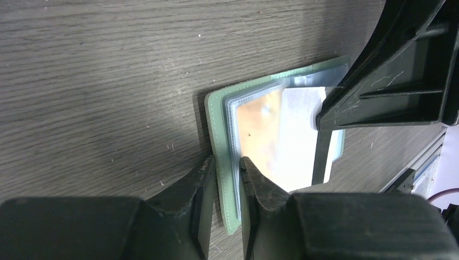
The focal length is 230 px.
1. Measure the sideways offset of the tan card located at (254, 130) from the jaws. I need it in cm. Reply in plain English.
Probably 2.0 cm to the right.
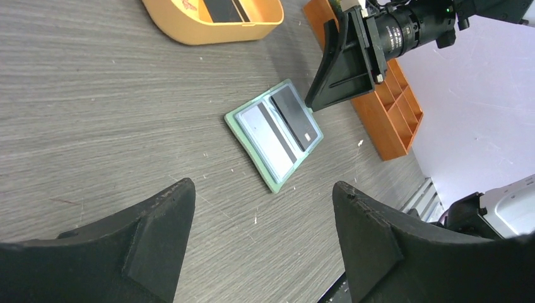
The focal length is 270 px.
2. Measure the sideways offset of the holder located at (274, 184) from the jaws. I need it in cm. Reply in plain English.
Probably 1.1 cm to the right.
